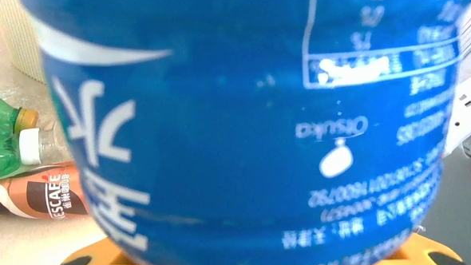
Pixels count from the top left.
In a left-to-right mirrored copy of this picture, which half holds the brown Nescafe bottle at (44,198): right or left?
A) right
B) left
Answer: A
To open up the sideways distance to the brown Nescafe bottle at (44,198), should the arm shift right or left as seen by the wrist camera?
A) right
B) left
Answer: A
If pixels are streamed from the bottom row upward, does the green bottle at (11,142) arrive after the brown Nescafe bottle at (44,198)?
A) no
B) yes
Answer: B
